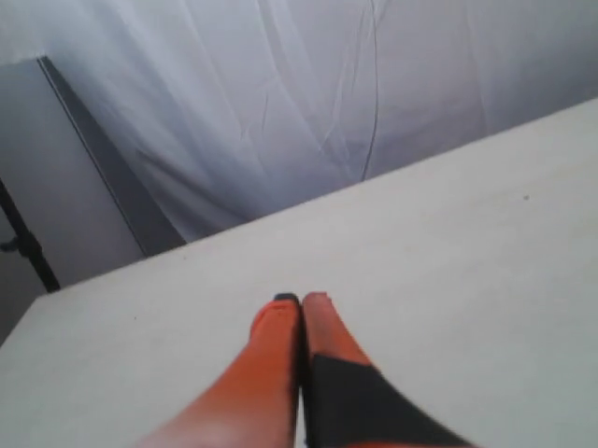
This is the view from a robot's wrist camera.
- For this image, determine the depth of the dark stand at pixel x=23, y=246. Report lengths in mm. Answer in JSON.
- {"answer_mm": 775}
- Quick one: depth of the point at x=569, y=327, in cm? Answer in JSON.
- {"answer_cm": 35.4}
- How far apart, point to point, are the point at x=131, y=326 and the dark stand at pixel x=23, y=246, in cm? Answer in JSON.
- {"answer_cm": 35.1}
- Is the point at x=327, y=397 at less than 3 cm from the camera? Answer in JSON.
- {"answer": false}
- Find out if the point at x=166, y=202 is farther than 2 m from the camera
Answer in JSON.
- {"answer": false}
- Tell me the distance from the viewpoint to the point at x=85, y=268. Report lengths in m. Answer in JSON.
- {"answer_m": 0.904}
